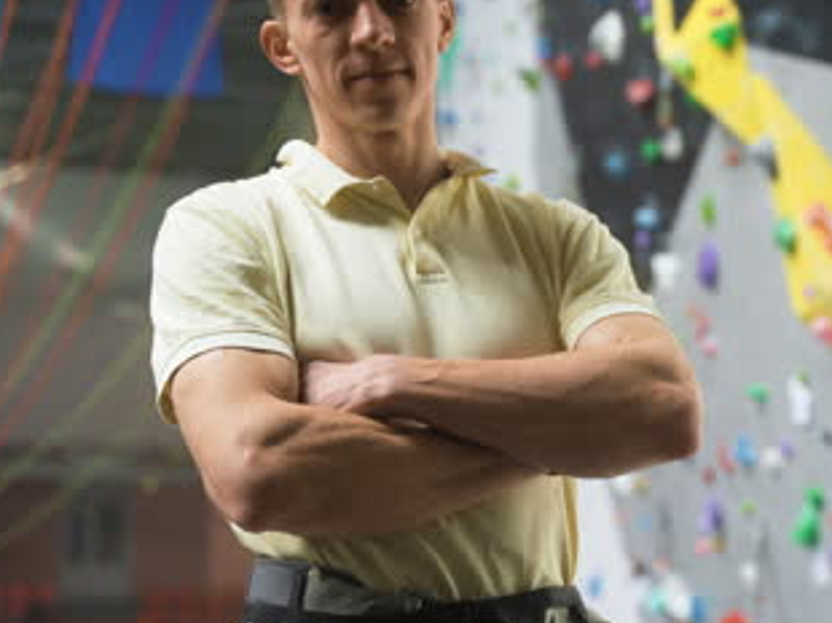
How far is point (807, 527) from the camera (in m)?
2.352
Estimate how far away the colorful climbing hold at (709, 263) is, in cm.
262.1
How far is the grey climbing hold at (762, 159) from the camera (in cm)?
242.4
